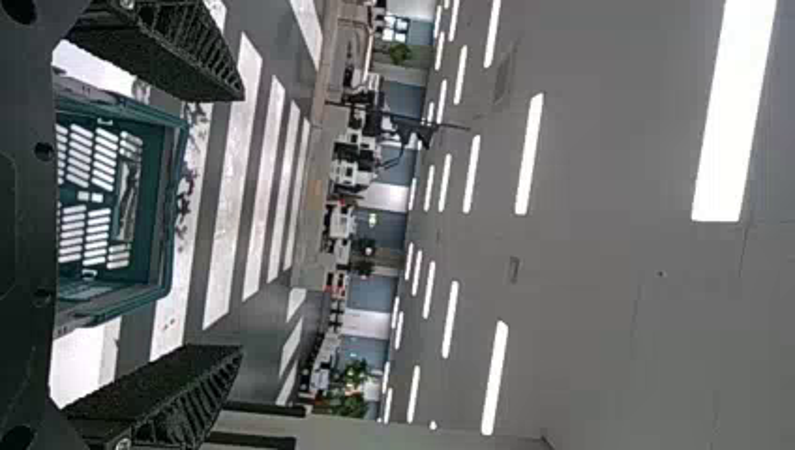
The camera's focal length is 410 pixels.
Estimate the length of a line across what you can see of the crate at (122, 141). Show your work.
Physical size ≈ 19.9 cm
Edge pixels: (120, 96), (122, 313)
Size in pixels = √((122 − 120)² + (313 − 96)²) = 217 px
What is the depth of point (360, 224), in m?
13.135
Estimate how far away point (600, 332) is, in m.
2.603
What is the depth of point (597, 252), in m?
2.785
